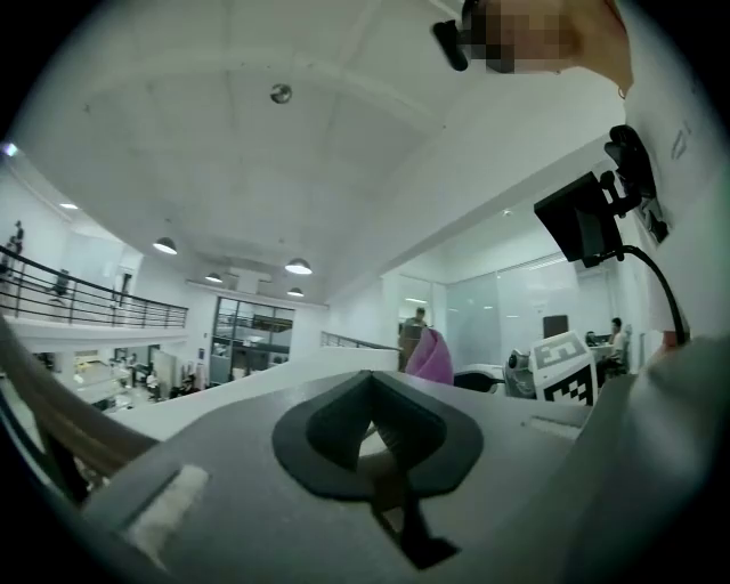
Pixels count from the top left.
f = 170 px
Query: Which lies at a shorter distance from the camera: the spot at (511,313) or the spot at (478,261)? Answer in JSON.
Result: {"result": "spot at (511,313)"}
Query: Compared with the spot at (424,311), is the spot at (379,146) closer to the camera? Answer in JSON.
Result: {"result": true}
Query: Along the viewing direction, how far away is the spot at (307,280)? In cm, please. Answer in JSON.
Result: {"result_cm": 627}
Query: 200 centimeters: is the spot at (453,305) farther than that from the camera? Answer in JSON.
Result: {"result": true}
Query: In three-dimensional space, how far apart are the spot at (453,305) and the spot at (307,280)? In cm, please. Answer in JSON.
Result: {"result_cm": 501}
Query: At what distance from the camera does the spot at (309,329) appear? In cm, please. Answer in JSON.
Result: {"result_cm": 653}
